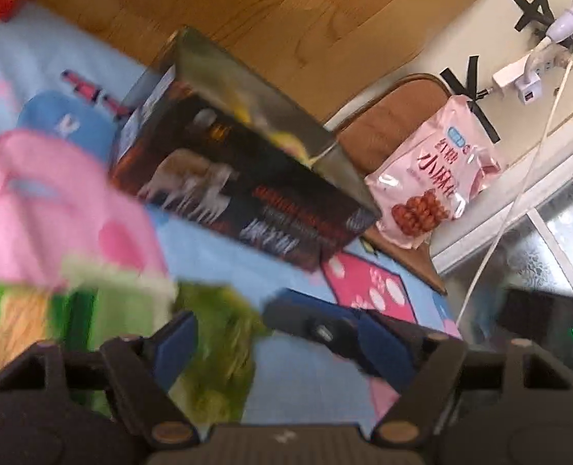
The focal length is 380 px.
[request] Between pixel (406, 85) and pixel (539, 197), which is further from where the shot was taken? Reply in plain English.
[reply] That's pixel (539, 197).
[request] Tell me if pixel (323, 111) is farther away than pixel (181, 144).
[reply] yes
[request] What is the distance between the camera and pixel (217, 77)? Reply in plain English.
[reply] 9.5 inches or so.
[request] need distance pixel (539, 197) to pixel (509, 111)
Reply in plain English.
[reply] Estimated: 8.6 inches.
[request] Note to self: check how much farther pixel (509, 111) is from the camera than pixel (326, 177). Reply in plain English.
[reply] It's 12.7 inches deeper.
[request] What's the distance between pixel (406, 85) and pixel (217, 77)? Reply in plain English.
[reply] Approximately 13.7 inches.
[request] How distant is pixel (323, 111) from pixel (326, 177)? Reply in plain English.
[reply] Roughly 11.3 inches in a straight line.
